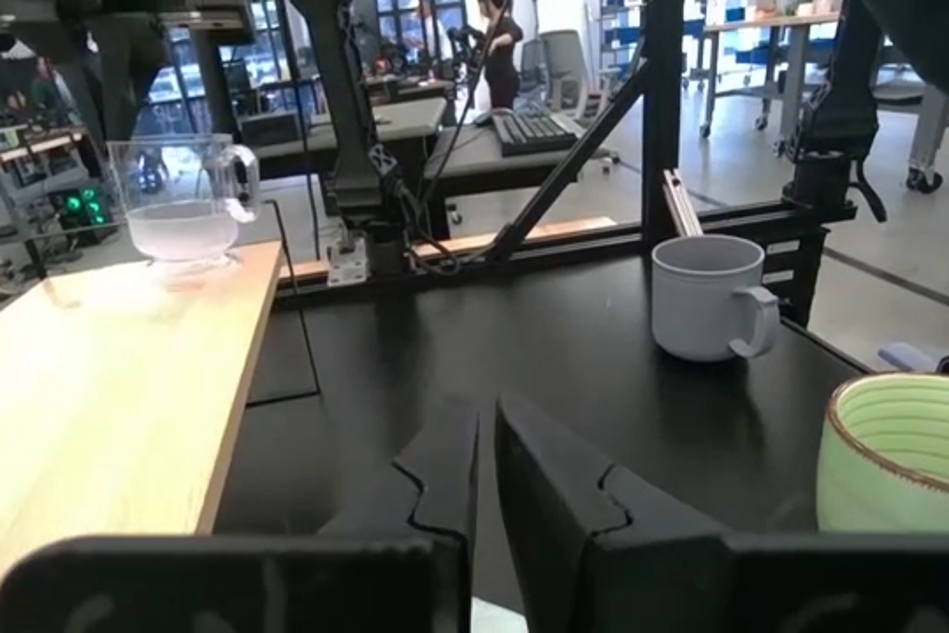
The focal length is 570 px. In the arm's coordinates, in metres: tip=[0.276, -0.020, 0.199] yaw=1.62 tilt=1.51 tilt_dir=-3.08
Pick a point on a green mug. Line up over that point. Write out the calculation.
Green mug: pixel (904, 477)
Going straight down, the gripper lands: below the image
Error right in the image ≈ 0.161 m
Error up in the image ≈ 0.085 m
Image right, in the arm's axes = (cos(yaw), sin(yaw)) = (cos(1.62), sin(1.62)) = (-0.049, 0.999)
Image up, in the arm's axes = (-sin(yaw), cos(yaw)) = (-0.999, -0.049)
Move = error right * image right + error up * image up = 0.161 * (-0.049, 0.999) + 0.085 * (-0.999, -0.049) = (-0.093, 0.157) m
New position = tip + move = (0.276, -0.020) + (-0.093, 0.157) = (0.183, 0.137) m
Distance to move = sqrt((-0.093)^2 + 0.157^2) = 0.182 m
Lined up to begin with (within 0.02 m)? 0.182 >= 0.02, so no
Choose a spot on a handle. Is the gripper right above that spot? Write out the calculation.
Handle: pixel (751, 349)
Going straight down, the gripper lands: below the image
Error right in the image ≈ 0.222 m
Error up in the image ≈ 0.312 m
Image right, in the arm's axes = (cos(yaw), sin(yaw)) = (cos(1.62), sin(1.62)) = (-0.049, 0.999)
Image up, in the arm's axes = (-sin(yaw), cos(yaw)) = (-0.999, -0.049)
Move = error right * image right + error up * image up = 0.222 * (-0.049, 0.999) + 0.312 * (-0.999, -0.049) = (-0.323, 0.206) m
New position = tip + move = (0.276, -0.020) + (-0.323, 0.206) = (-0.047, 0.186) m
Distance to move = sqrt((-0.323)^2 + 0.206^2) = 0.383 m
Lined up (within 0.02 m)? 0.383 >= 0.02, so no
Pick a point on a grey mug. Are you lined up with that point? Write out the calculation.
Grey mug: pixel (716, 313)
Going straight down, the gripper lands: below the image
Error right in the image ≈ 0.199 m
Error up in the image ≈ 0.329 m
Image right, in the arm's axes = (cos(yaw), sin(yaw)) = (cos(1.62), sin(1.62)) = (-0.049, 0.999)
Image up, in the arm's axes = (-sin(yaw), cos(yaw)) = (-0.999, -0.049)
Move = error right * image right + error up * image up = 0.199 * (-0.049, 0.999) + 0.329 * (-0.999, -0.049) = (-0.338, 0.183) m
New position = tip + move = (0.276, -0.020) + (-0.338, 0.183) = (-0.062, 0.163) m
Distance to move = sqrt((-0.338)^2 + 0.183^2) = 0.384 m
Lined up (within 0.02 m)? 0.384 >= 0.02, so no
